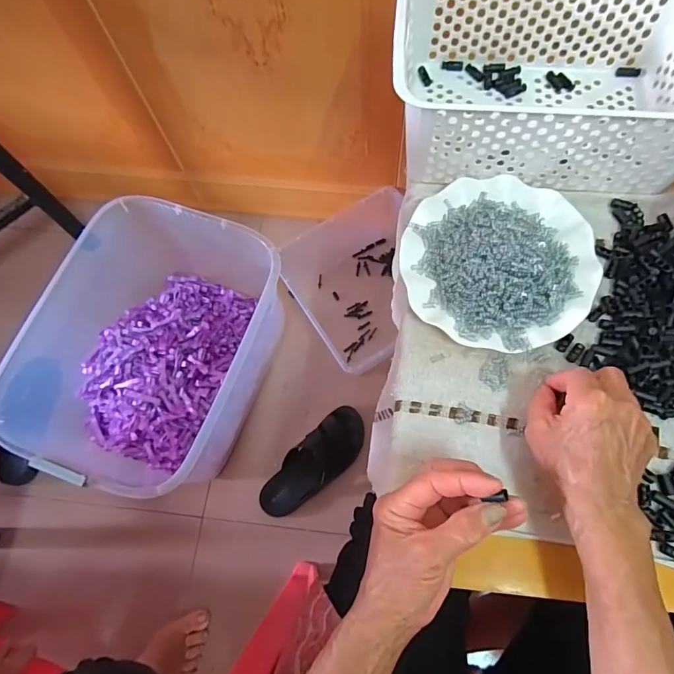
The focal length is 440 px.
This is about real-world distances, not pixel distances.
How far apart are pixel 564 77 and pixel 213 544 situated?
0.917 metres

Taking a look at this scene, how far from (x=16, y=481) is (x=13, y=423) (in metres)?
0.117

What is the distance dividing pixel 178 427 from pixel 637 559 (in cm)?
74.5

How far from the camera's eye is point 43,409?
0.912 m

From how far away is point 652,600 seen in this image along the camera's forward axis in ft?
0.880

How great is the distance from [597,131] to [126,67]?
711mm

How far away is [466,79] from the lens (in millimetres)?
522

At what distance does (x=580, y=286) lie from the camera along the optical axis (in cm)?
40.6

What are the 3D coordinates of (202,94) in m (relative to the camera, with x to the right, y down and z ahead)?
(-0.225, -0.407, 0.779)

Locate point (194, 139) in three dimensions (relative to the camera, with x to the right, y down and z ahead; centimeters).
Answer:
(-26.9, -37.2, 87.3)

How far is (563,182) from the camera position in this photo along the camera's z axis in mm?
452

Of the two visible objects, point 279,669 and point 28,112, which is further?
point 28,112

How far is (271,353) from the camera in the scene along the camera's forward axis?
2.999ft

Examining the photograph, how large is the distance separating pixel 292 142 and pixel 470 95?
41.8 cm

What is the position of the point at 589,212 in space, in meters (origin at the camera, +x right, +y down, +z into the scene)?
(0.265, -0.128, 0.452)

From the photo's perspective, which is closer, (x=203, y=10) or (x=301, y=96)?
(x=203, y=10)

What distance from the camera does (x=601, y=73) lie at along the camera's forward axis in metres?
0.512

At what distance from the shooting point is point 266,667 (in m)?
0.425

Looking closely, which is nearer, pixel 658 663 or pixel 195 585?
pixel 658 663

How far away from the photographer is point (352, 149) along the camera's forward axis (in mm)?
840

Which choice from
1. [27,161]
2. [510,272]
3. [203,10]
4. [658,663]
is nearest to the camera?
[658,663]

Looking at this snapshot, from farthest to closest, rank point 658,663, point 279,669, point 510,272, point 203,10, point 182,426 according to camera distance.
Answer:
1. point 182,426
2. point 203,10
3. point 279,669
4. point 510,272
5. point 658,663

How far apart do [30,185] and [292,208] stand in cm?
50.6
